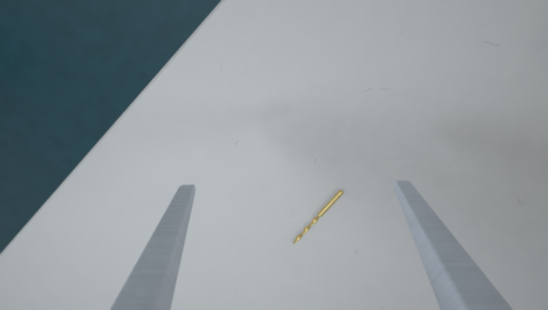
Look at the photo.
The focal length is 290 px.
Looking down the gripper's axis, how far ahead of the tips is the drill bit seen at [320, 214] in cm? The drill bit seen at [320, 214] is 4.6 cm ahead.
does the tool need to go right to center on the drill bit seen at [320, 214]
Reply YES or NO. YES.
How far in front of the tool tip does point [60, 194] sit along the gripper's axis, ignoring sideways offset in cm? That'd be 6.5 cm.
